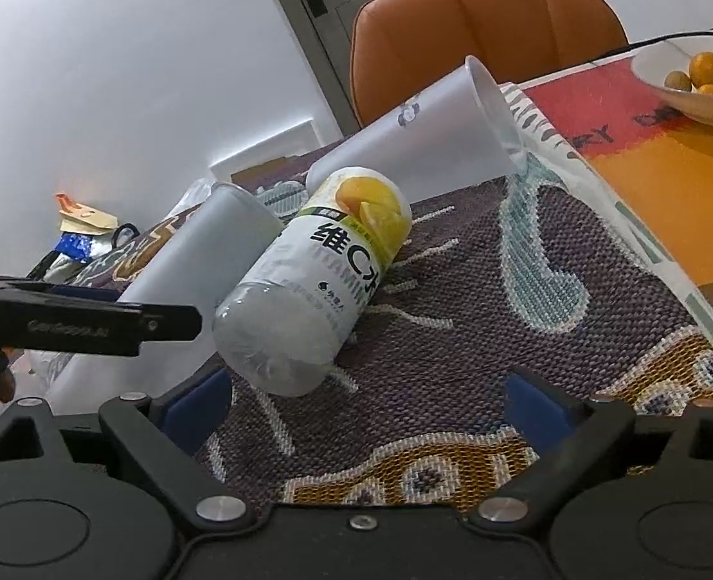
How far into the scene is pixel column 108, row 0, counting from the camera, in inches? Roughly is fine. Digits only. 56
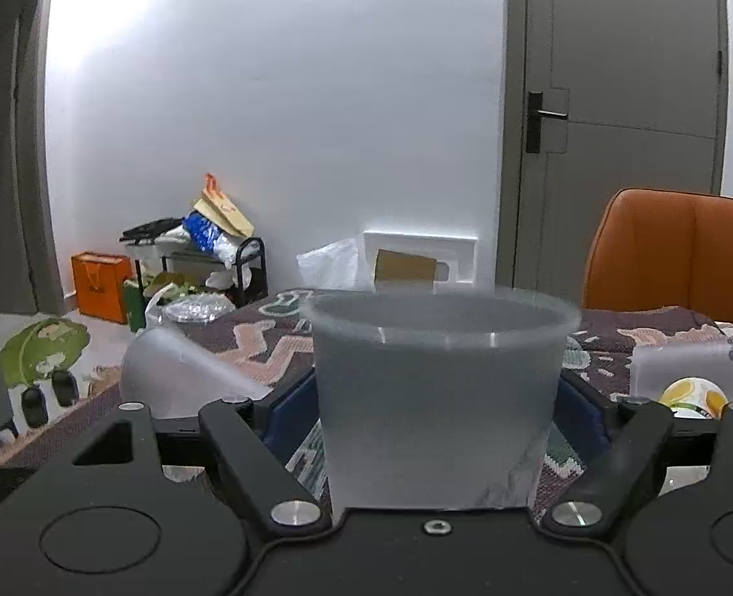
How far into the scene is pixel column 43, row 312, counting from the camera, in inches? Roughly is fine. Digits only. 100
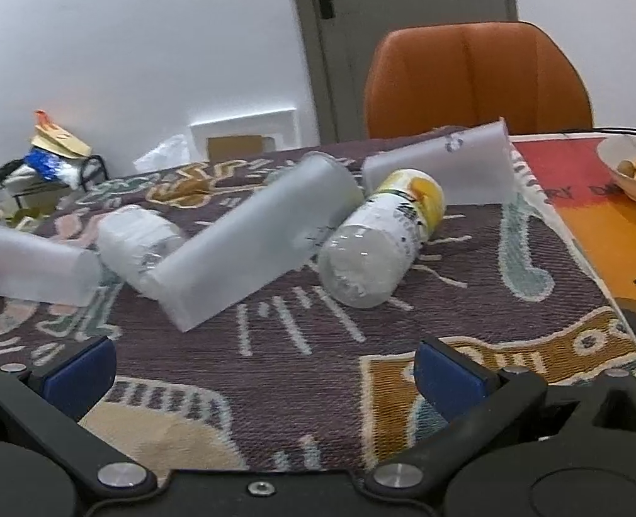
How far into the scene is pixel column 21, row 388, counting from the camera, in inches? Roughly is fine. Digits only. 3
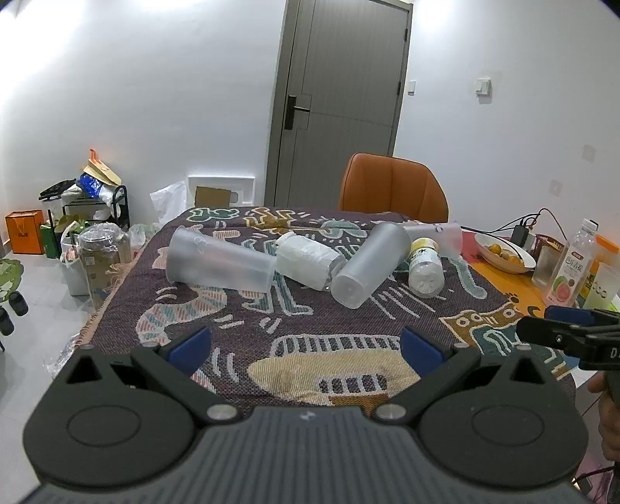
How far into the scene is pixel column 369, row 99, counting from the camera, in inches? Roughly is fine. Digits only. 69
